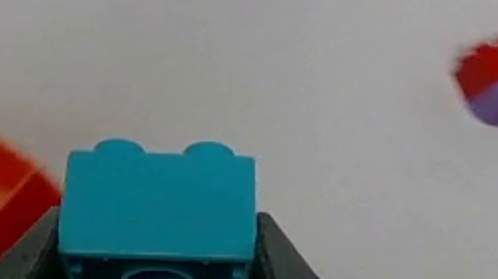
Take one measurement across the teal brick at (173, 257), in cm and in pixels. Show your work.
Physical size ≈ 2.9 cm
Opposite edges: (62, 255), (251, 259)
Size in pixels = √((251 − 62)² + (259 − 255)²) = 189 px
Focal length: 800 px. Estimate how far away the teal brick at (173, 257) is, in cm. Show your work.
Depth = focal length × physical size / size in pixels = 800 × 2.9 / 189 = 12.3 cm
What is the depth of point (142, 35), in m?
0.419
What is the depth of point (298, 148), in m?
0.413
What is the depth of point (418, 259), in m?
0.405
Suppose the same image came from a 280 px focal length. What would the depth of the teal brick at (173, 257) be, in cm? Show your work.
Depth = focal length × physical size / size in pixels = 280 × 2.9 / 189 = 4.3 cm
